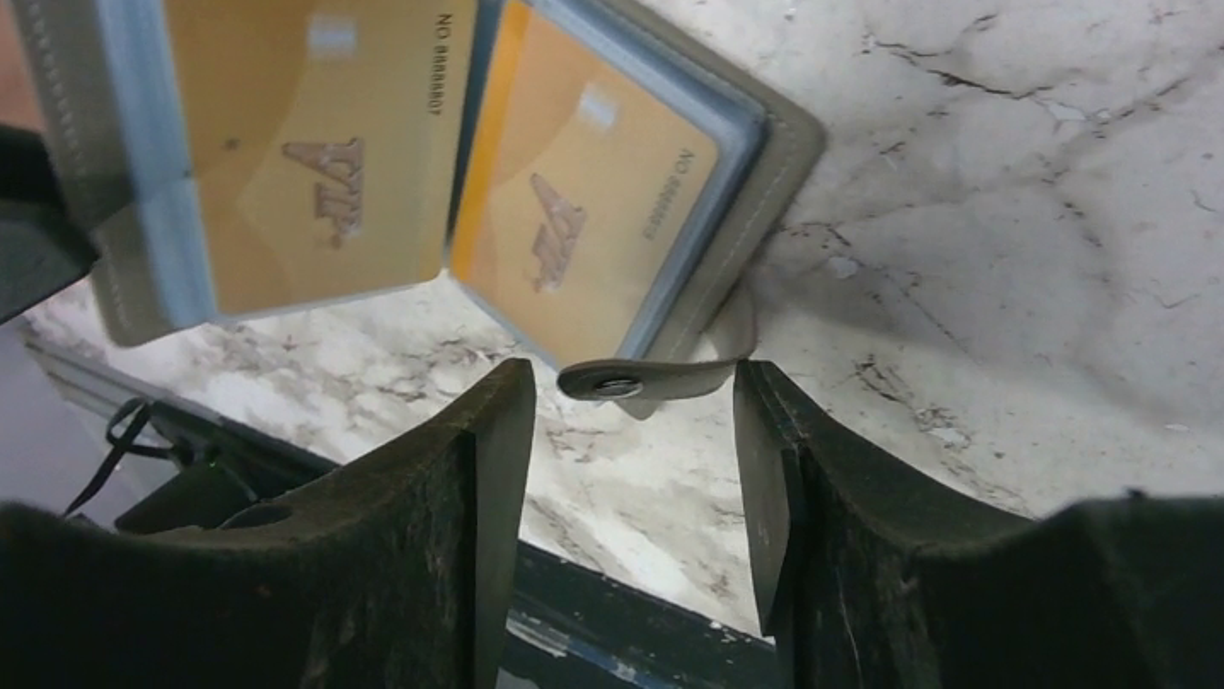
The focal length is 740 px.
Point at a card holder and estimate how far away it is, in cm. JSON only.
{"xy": [365, 101], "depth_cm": 15.3}
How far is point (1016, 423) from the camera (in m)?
0.15
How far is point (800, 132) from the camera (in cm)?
13.8
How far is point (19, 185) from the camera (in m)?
0.15
